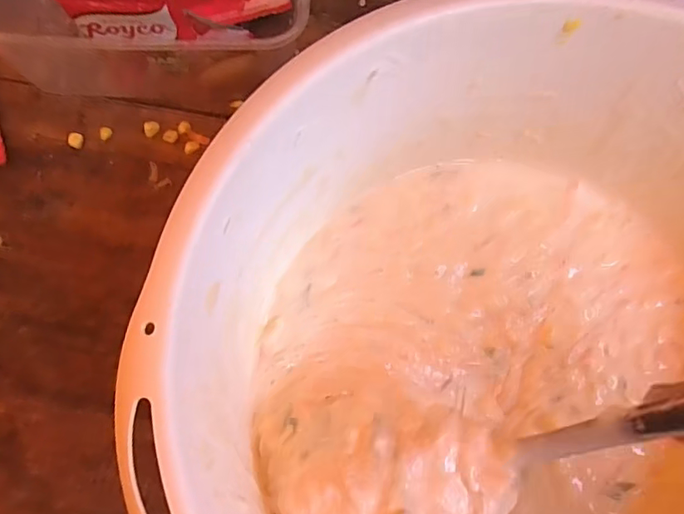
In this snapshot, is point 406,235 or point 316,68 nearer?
point 316,68

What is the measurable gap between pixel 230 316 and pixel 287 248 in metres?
0.045

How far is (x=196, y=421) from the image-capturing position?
0.152 meters

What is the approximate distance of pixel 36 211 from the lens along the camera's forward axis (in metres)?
0.259

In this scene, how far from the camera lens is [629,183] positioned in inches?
9.36

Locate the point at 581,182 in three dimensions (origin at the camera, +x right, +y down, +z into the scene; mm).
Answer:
(102, -30, 245)

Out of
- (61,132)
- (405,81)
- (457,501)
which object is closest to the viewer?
(457,501)

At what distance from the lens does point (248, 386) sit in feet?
0.649

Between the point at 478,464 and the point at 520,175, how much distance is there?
13.8 cm

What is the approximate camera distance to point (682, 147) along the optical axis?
0.218 m

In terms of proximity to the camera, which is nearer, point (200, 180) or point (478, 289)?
point (200, 180)

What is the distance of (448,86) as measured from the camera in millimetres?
211

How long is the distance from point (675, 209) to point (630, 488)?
0.113 meters

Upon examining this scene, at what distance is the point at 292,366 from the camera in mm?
204

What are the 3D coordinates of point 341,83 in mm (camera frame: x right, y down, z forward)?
(-1, -55, 184)

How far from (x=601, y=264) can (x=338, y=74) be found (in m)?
0.140

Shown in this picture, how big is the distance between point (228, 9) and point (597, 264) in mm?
216

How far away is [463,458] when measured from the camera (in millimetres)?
151

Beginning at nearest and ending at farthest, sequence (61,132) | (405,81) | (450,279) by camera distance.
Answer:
(405,81), (450,279), (61,132)

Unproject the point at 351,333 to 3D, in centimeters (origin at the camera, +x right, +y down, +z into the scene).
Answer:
(0.3, 3.1, 21.2)

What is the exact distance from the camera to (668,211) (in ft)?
0.772

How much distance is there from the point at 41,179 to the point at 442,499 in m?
0.239

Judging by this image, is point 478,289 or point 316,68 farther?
point 478,289
